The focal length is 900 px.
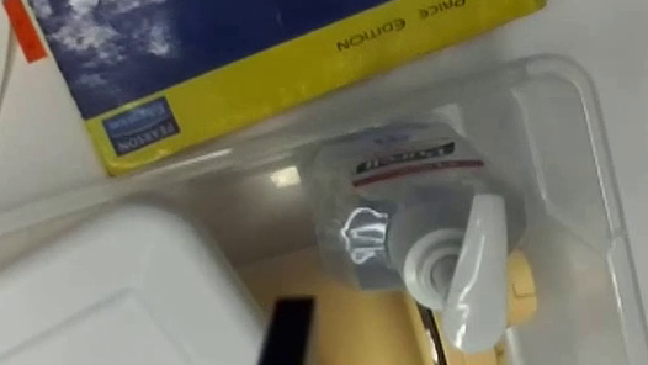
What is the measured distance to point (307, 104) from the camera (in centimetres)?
37.8

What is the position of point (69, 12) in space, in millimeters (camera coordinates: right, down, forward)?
(-92, -61, 340)

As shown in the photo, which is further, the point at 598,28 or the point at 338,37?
the point at 598,28

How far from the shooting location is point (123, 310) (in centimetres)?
27.6

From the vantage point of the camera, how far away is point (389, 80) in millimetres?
392

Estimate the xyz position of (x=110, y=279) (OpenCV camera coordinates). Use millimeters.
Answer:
(-64, 29, 274)

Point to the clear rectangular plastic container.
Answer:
(598, 275)

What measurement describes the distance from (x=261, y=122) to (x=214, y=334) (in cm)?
12.5

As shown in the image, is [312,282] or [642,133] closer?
[312,282]

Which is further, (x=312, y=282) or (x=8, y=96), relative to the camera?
(x=8, y=96)

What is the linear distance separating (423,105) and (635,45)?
0.103m

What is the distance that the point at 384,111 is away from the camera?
1.291 feet

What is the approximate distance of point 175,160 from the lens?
357mm

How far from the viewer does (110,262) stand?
0.274 m

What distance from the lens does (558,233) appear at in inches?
16.36

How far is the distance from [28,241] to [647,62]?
283 mm

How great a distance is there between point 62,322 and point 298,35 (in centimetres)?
14.2

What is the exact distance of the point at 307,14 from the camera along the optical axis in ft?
1.146
